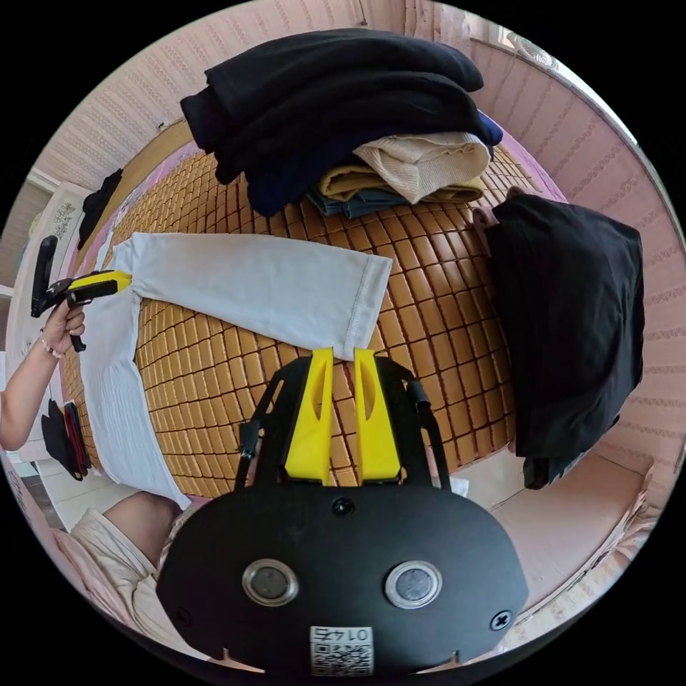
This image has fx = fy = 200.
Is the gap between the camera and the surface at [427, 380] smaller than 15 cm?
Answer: no
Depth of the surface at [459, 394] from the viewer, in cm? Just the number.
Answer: 21.0
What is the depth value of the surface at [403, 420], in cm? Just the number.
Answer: 7.3
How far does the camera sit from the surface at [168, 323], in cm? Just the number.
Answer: 26.1
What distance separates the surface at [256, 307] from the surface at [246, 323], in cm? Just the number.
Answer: 2.5
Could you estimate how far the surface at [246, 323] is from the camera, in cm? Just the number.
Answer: 24.3
